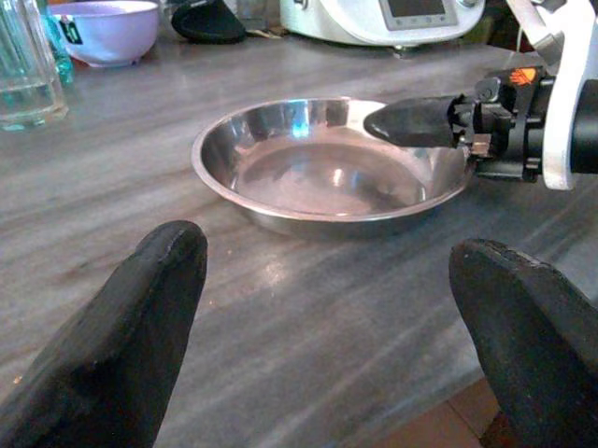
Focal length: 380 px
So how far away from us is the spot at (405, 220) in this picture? 7.0 inches
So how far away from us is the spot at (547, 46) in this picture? 7.7 inches
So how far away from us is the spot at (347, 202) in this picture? 8.5 inches
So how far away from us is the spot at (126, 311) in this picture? 2.4 inches
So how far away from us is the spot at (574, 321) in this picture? 2.4 inches
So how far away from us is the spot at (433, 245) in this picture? 7.3 inches
